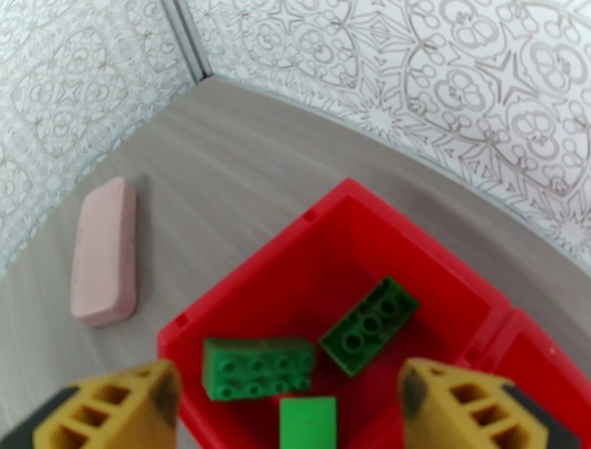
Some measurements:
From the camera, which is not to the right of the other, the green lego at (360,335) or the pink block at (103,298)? the pink block
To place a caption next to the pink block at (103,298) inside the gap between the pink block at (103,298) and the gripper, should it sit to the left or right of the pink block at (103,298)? right
